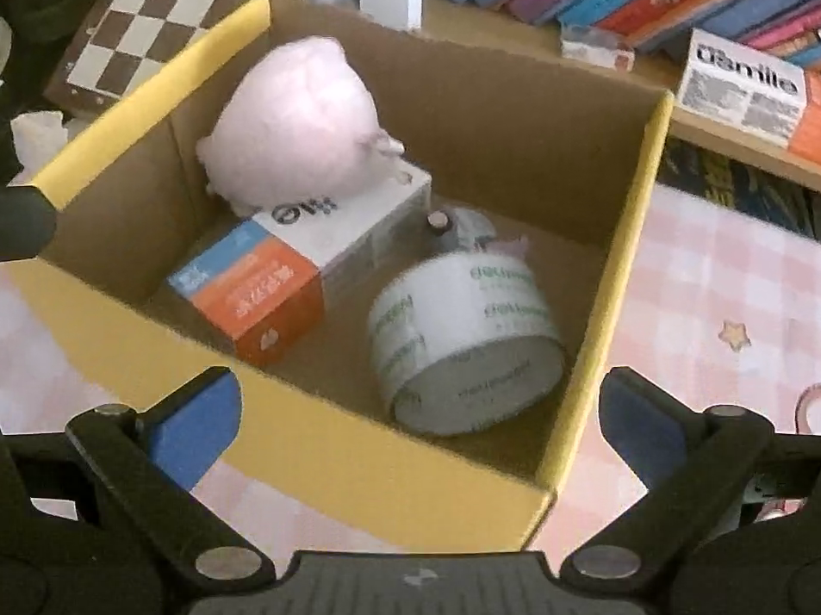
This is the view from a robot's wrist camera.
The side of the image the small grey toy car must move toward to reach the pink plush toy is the left.
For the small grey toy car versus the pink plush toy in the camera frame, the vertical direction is down.
